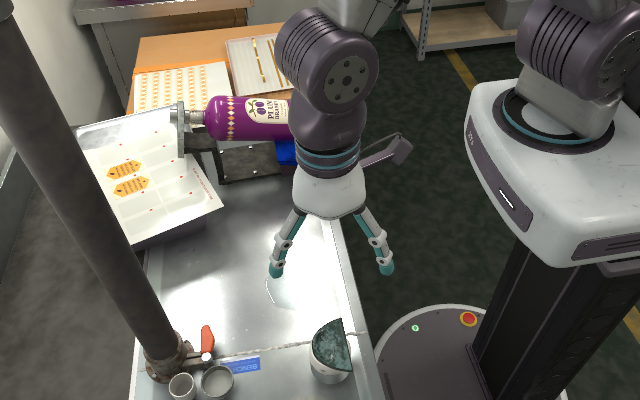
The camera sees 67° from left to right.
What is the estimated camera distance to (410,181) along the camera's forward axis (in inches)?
83.52

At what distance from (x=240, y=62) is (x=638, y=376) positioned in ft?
5.049

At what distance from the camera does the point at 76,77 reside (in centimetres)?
145.4

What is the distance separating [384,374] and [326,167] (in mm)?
1004

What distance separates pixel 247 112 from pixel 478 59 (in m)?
2.253

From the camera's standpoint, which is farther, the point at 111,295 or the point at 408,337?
the point at 408,337

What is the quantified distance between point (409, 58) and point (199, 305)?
2352 mm

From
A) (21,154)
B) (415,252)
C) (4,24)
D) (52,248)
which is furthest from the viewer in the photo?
(415,252)

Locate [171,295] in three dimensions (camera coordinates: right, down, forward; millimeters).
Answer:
(-259, 167, 841)

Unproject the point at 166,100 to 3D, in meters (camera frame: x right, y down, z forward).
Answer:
(-0.378, -0.245, 1.188)

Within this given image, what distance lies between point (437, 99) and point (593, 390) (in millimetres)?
1550

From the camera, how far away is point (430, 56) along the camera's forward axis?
2830 mm

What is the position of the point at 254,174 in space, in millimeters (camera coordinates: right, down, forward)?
(-139, -54, 1026)

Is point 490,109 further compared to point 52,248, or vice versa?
point 52,248

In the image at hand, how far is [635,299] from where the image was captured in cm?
78.6

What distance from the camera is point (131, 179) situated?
3.057ft

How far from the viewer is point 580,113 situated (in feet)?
1.833

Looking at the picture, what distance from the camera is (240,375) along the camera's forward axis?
29.08 inches

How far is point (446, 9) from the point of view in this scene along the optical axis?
3024mm

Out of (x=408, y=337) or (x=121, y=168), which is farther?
(x=408, y=337)

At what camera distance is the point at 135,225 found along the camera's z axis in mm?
840

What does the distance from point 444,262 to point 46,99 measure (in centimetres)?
161.2

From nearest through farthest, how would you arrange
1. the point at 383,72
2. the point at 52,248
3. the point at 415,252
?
1. the point at 52,248
2. the point at 415,252
3. the point at 383,72
